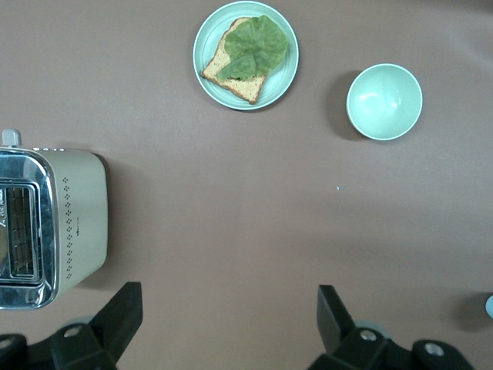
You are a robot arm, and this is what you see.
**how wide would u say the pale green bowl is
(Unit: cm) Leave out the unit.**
13

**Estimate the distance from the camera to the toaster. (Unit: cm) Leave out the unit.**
45

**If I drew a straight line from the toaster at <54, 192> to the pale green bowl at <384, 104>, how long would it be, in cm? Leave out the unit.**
60

